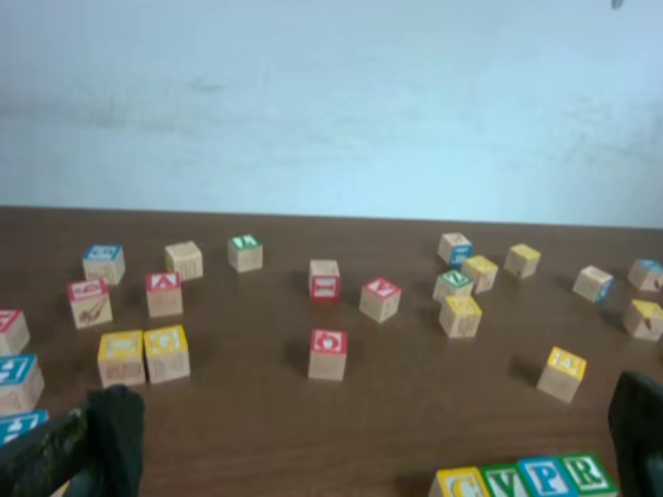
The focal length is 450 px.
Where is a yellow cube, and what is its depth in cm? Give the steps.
Pixel: (166, 351)
Endpoints: (163, 329), (171, 379)
Span in the image = √((171 - 163)² + (379 - 329)²) = 51 px
Actual span ≈ 4.2 cm
Depth = focal length · actual span / span in the image = 450 · 4.2 / 51 = 37.1 cm
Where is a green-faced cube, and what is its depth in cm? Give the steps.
Pixel: (243, 246)
Endpoints: (245, 235), (245, 271)
Span in the image = 271 - 235 = 36 px
Actual span ≈ 4.2 cm
Depth = focal length · actual span / span in the image = 450 · 4.2 / 36 = 52.5 cm
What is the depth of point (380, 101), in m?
0.61
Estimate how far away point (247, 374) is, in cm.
38.5
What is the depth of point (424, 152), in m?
0.66
